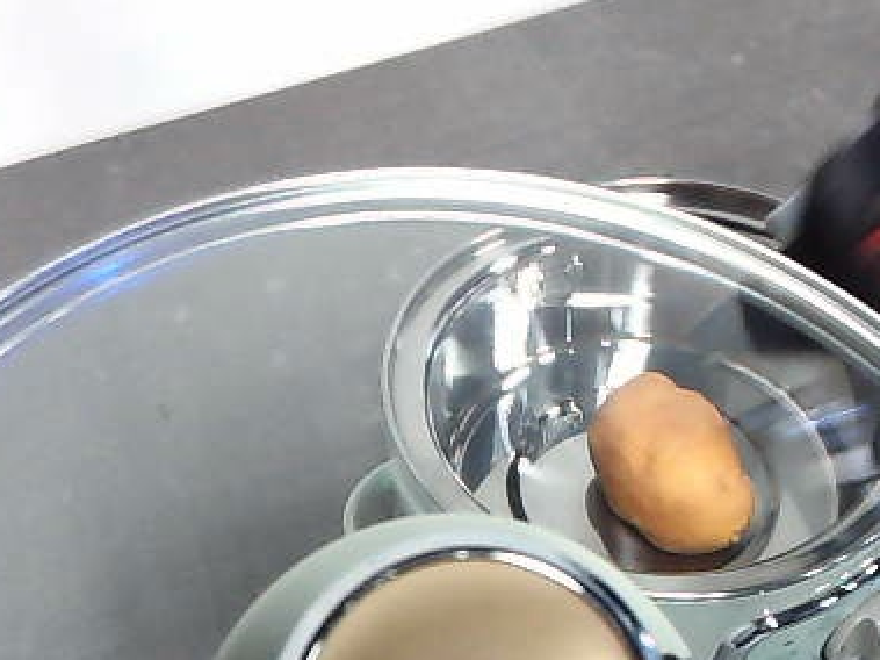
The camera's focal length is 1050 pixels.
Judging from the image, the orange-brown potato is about 88 millimeters long.
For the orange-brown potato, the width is 61 millimeters.
